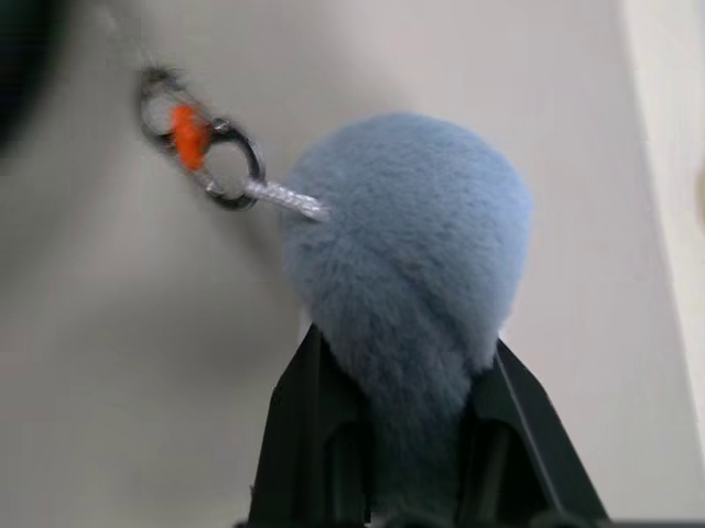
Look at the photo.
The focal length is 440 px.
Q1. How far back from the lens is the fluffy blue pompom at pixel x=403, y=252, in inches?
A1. 2.6 inches.

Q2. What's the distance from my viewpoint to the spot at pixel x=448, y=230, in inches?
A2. 2.6 inches.

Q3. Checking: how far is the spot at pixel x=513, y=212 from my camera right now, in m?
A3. 0.073 metres.

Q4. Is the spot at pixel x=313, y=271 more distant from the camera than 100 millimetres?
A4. No.

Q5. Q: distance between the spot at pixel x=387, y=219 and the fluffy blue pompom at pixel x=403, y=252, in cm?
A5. 0.6 centimetres.

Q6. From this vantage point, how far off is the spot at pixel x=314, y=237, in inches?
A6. 2.8 inches.

